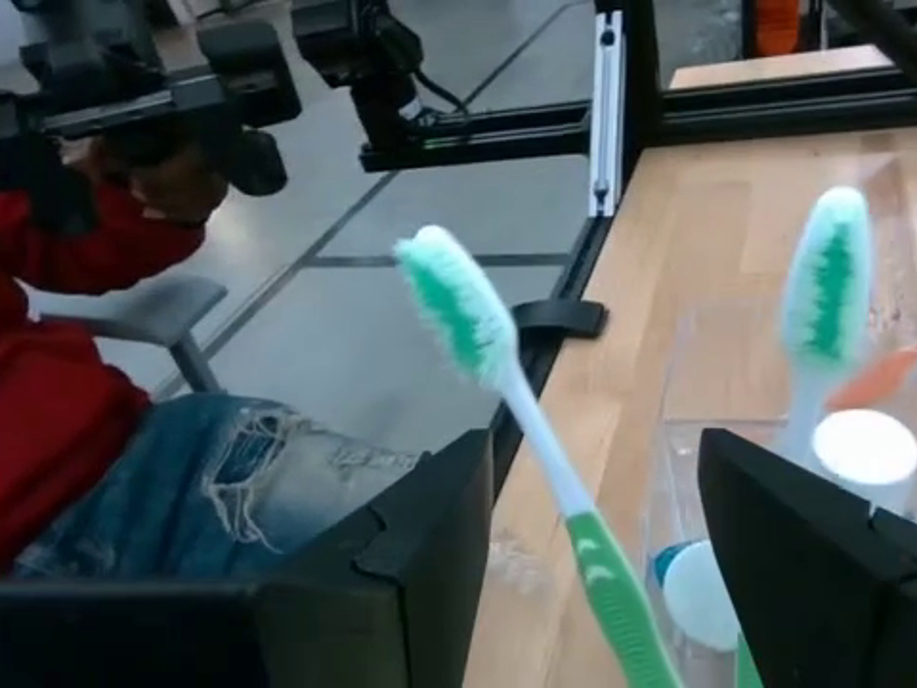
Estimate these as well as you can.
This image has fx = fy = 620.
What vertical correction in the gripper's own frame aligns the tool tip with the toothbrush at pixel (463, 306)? 24 mm up
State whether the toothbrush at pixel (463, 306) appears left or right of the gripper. left
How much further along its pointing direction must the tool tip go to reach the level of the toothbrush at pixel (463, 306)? 9 mm
